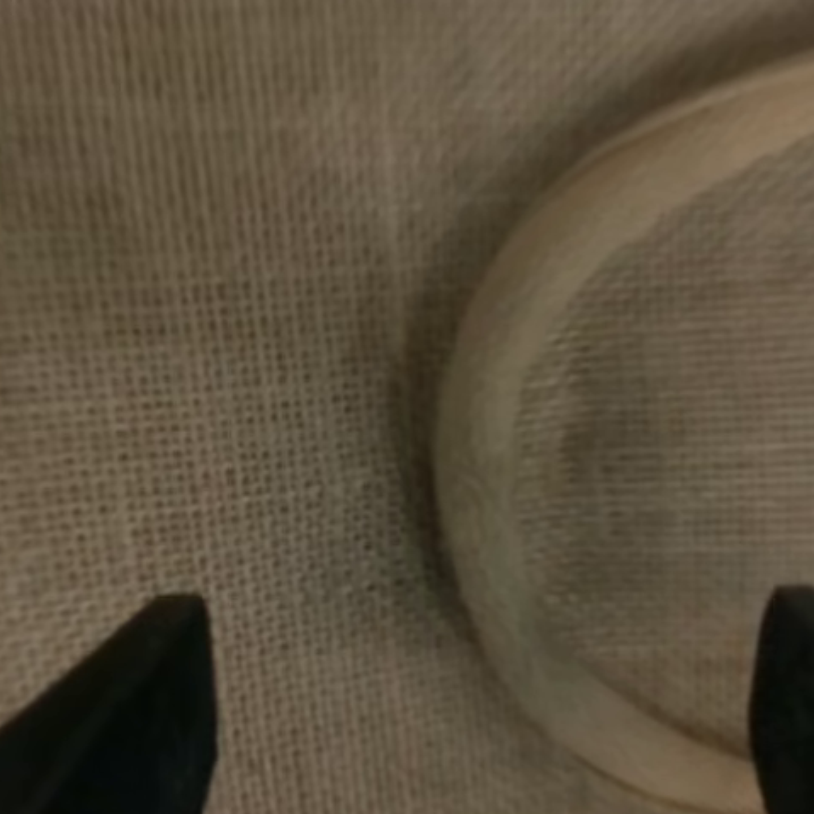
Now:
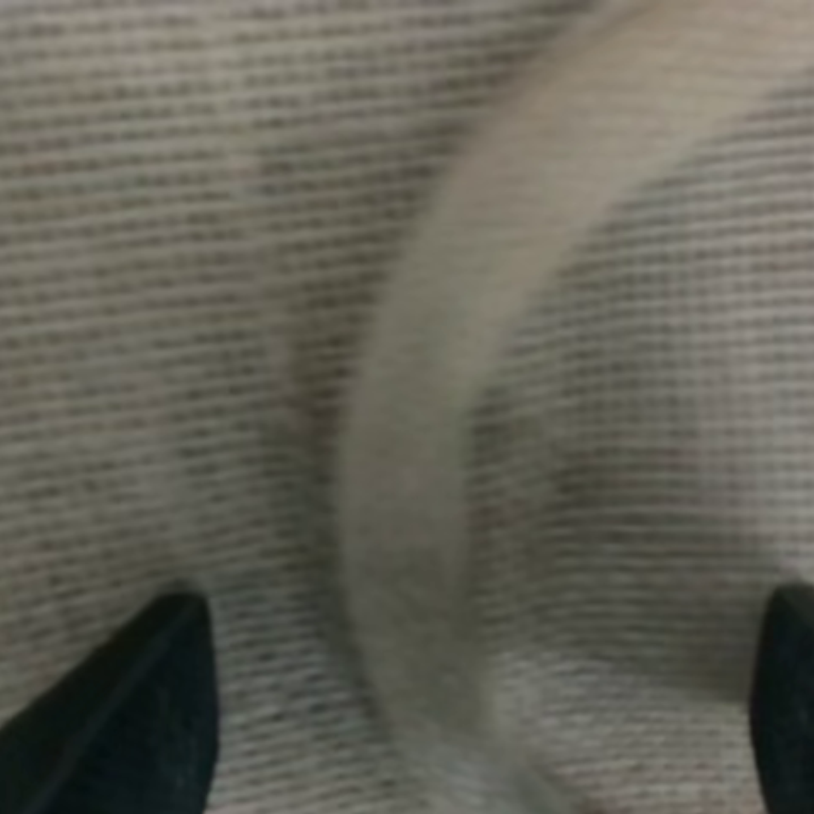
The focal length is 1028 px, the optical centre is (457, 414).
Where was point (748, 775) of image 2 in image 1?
[685, 632]
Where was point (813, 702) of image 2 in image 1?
on the gripper
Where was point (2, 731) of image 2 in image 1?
on the gripper
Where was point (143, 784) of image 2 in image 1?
on the gripper
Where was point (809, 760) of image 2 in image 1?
on the gripper
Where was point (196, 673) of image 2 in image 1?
on the gripper
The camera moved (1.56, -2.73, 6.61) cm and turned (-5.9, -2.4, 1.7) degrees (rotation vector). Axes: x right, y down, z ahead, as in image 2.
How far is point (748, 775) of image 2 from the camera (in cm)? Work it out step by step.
Same point in image 1: (685, 632)
Lens distortion: small
Corrected for the turn = (685, 632) rotated by (5.9, 2.4, -1.7) degrees = (731, 518)
Parallax in y = 518 - 775 = -257 px
Pixels from centre = 518 - 414 = 104 px
Depth = (focal length * move down - pixels from centre * move ahead) / parallax = (1028 * (-2.73) - 104 * 6.61) / (-257) = (-2806.44 - 687.44) / (-257) = -3493.88 / (-257) = 13.6 cm
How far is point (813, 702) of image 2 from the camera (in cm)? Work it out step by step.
Same point in image 1: it moves with the camera, so can't triangulate
Depth: about 10.6 cm
